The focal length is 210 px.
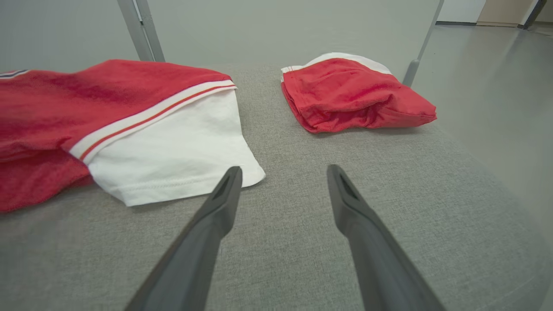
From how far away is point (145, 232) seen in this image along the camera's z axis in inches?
6.40

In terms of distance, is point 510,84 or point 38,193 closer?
point 38,193

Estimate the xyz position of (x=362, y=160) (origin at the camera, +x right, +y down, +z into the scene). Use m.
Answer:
(0.091, 0.007, 0.224)

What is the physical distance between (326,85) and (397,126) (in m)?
0.100

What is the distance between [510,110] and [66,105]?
1.926 meters

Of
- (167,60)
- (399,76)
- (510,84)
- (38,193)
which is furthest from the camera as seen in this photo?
(510,84)

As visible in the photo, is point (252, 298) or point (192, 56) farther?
point (192, 56)

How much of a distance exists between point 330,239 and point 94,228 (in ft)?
0.609

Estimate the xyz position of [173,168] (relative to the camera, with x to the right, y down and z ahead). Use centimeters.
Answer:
(-8.7, 1.2, 18.0)

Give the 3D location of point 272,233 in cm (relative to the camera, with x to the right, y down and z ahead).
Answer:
(-0.2, 6.3, 16.9)

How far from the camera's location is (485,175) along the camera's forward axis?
0.737 ft

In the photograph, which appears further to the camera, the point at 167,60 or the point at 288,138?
the point at 167,60

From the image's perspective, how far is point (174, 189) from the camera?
178mm

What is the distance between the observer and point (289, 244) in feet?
0.538

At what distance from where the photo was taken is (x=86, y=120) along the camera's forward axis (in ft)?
0.604

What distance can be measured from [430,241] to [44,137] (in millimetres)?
328

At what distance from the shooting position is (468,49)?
1993mm

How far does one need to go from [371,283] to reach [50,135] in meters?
0.246

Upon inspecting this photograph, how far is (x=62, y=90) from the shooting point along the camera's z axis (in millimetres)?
187

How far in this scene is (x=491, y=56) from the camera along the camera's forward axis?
1866 millimetres

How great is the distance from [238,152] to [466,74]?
2150 millimetres

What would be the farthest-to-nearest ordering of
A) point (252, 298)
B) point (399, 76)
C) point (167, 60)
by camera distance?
point (399, 76)
point (167, 60)
point (252, 298)

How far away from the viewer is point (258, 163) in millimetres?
208
